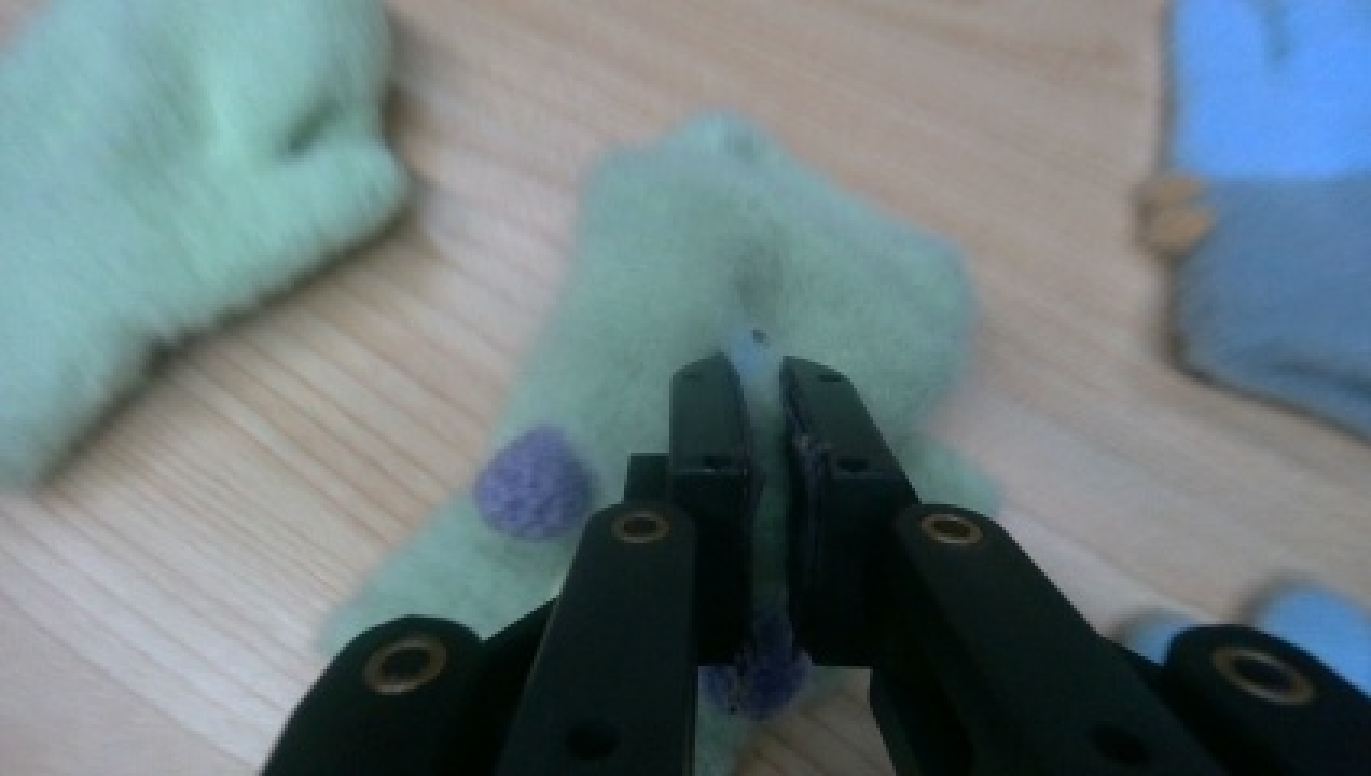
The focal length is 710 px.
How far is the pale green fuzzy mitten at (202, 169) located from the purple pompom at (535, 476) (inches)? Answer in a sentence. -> The Euclidean distance from the pale green fuzzy mitten at (202, 169) to the purple pompom at (535, 476) measures 3.5 inches.
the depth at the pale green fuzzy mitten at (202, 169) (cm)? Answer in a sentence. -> From the lens, the pale green fuzzy mitten at (202, 169) is about 12.3 centimetres away.
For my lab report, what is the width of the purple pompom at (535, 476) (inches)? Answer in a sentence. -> In reality, the purple pompom at (535, 476) is 0.5 inches wide.
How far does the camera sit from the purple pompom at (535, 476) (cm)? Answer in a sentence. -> The estimated depth of the purple pompom at (535, 476) from the camera is 8.9 centimetres.
